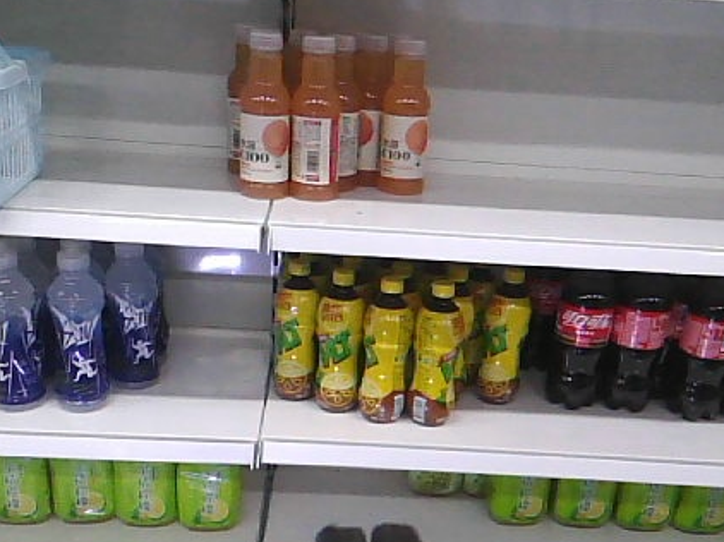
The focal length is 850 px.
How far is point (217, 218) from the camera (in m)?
1.01
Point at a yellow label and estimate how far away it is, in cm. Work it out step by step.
Location: (510, 313)
Endpoints: (494, 382), (511, 299)
Size in the image = sqrt((511 - 494)^2 + (382 - 299)^2) = 85 px
Actual size: about 12.9 cm
Distance = focal length * actual size / size in the image = 850 * 12.9 / 85 = 129.0 cm
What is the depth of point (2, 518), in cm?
135.3
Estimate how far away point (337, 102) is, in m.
1.07
